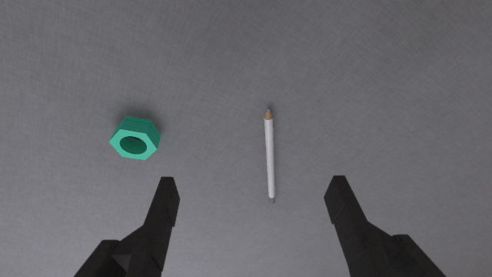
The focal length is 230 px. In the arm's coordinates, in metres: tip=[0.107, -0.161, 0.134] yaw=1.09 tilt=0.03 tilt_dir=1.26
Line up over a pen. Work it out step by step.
Pen: pixel (270, 154)
Spot straight below the gripper: (245, 115)
Gap right in the picture: about 0.024 m
Gap up in the picture: about -0.042 m
Picture right, in the arm's axes = (cos(yaw), sin(yaw)) = (cos(1.09), sin(1.09)) = (0.462, 0.887)
Picture up, in the arm's axes = (-sin(yaw), cos(yaw)) = (-0.887, 0.462)
Move = gap right * picture right + gap up * picture up = 0.024 * (0.462, 0.887) + (-0.042) * (-0.887, 0.462) = (0.048, 0.002) m
Target = tip + move = (0.107, -0.161) + (0.048, 0.002) = (0.155, -0.159) m
Length of the move = sqrt(0.048^2 + 0.002^2) = 0.048 m
Lined up before moving (within 0.02 m)? 0.048 >= 0.02, so no
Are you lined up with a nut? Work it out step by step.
Nut: pixel (132, 144)
Spot straight below the gripper: (245, 115)
Gap right in the picture: about -0.100 m
Gap up in the picture: about -0.025 m
Picture right, in the arm's axes = (cos(yaw), sin(yaw)) = (cos(1.09), sin(1.09)) = (0.462, 0.887)
Picture up, in the arm's axes = (-sin(yaw), cos(yaw)) = (-0.887, 0.462)
Move = gap right * picture right + gap up * picture up = -0.100 * (0.462, 0.887) + (-0.025) * (-0.887, 0.462) = (-0.024, -0.100) m
Target = tip + move = (0.107, -0.161) + (-0.024, -0.100) = (0.083, -0.261) m
Length of the move = sqrt((-0.024)^2 + (-0.100)^2) = 0.103 m
Lined up (within 0.02 m)? 0.103 >= 0.02, so no
